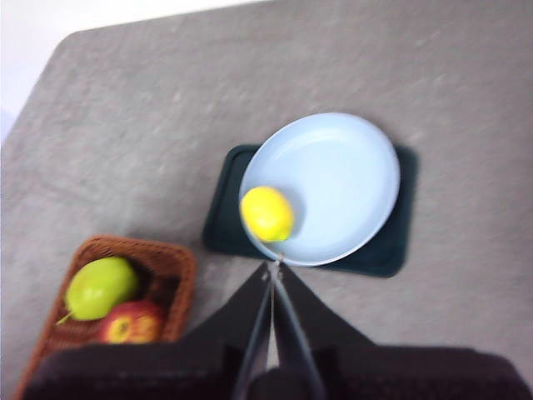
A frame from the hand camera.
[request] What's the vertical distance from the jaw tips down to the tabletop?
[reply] Roughly 31.1 centimetres.
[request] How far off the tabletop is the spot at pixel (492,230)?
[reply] Roughly 0.0 centimetres.
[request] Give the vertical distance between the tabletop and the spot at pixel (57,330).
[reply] Roughly 5.4 centimetres.
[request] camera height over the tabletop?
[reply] Roughly 43.5 centimetres.
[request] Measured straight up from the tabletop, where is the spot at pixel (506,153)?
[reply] Roughly 0.0 centimetres.
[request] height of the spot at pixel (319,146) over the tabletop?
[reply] Roughly 1.6 centimetres.
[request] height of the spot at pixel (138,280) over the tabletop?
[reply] Roughly 2.9 centimetres.
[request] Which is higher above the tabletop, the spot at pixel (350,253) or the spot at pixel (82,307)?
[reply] The spot at pixel (82,307).
